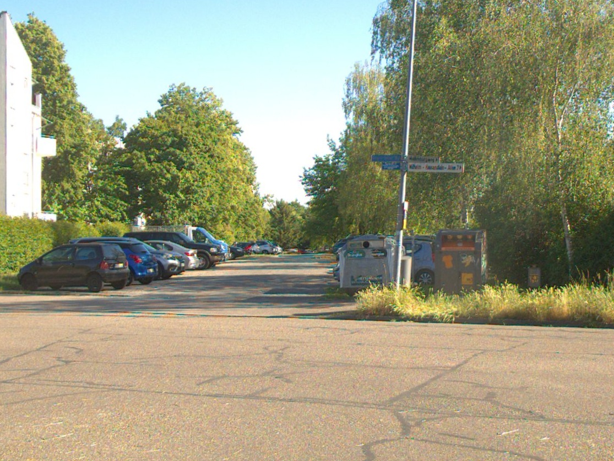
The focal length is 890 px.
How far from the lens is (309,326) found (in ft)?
57.8

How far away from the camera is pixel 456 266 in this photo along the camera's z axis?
2266cm

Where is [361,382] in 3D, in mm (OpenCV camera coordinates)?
(608, 1615, 9854)

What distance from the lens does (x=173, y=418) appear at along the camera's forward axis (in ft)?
26.0

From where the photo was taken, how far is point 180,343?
14090 millimetres

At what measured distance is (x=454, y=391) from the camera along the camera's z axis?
30.0ft

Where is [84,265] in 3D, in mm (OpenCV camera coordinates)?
(-6926, 1045, 28239)

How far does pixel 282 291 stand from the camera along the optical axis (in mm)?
26521

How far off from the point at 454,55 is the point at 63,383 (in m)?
19.5

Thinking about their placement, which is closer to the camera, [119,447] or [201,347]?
[119,447]

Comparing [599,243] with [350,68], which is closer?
[599,243]

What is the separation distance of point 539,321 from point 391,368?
322 inches

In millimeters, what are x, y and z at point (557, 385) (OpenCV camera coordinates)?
(2703, 1593, 9464)

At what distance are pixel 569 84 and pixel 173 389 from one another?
1721cm

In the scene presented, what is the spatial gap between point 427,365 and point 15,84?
189ft

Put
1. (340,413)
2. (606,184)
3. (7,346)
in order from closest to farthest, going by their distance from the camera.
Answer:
(340,413)
(7,346)
(606,184)

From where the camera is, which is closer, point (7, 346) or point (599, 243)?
point (7, 346)

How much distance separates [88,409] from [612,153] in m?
17.4

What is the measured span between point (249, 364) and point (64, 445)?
15.2 ft

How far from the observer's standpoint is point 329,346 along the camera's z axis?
13.5 metres

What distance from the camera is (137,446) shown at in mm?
6564

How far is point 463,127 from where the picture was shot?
27.5 m

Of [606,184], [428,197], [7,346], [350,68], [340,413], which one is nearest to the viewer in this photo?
[340,413]
